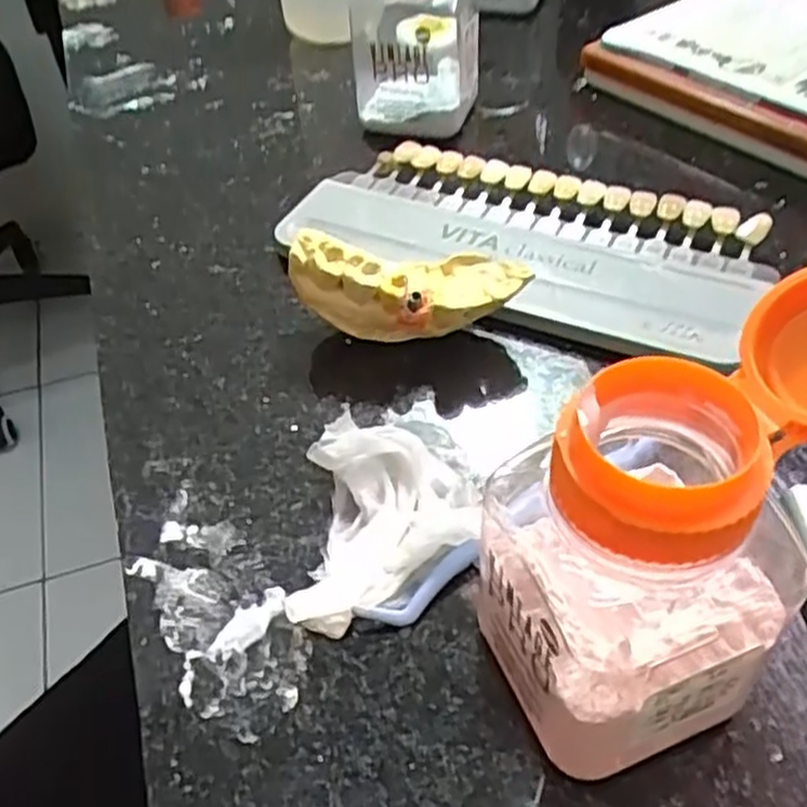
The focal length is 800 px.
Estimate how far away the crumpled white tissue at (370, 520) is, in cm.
17.6
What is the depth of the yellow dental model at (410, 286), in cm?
21.8
